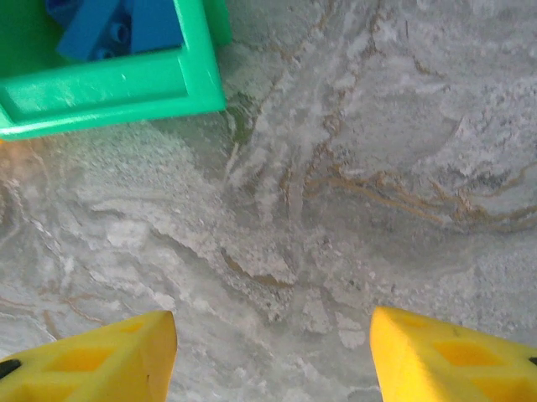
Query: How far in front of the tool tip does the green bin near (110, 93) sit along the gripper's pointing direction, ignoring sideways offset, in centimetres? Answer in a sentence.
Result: Projected onto the approach axis, the distance from the fingertips to the green bin near (110, 93) comes to 8.8 centimetres.
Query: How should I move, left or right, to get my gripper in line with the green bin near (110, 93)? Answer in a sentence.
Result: Relative to my fingers, the green bin near (110, 93) is on my left.
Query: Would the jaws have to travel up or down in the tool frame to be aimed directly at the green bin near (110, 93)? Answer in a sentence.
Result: In the tool frame, pointing straight at the green bin near (110, 93) requires the gripper to move up.
